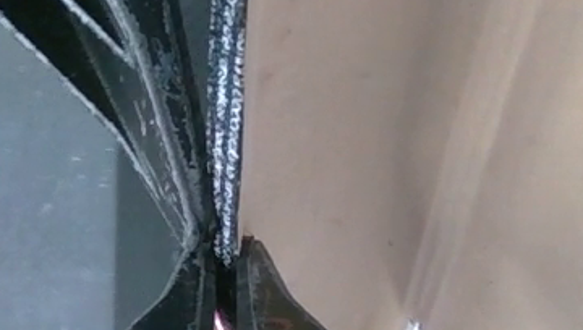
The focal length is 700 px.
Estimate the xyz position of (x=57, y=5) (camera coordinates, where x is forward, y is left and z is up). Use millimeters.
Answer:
(143, 49, 33)

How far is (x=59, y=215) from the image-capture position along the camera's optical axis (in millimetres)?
508

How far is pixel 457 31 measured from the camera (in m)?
0.143

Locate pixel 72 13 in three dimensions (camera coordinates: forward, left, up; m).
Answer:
(0.143, 0.046, 0.032)

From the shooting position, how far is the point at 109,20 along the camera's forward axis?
5.39 inches

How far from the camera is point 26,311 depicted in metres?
0.517

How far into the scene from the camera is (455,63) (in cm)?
14.6

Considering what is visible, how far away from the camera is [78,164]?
1.640 feet

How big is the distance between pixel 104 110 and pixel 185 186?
3.0 centimetres

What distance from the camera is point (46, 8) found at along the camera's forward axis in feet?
0.472

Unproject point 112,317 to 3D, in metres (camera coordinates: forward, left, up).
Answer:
(0.441, 0.116, -0.099)

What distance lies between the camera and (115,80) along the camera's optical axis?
139mm

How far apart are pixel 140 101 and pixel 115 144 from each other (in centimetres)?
35.0

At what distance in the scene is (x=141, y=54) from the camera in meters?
0.120

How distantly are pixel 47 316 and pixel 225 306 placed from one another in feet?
1.441
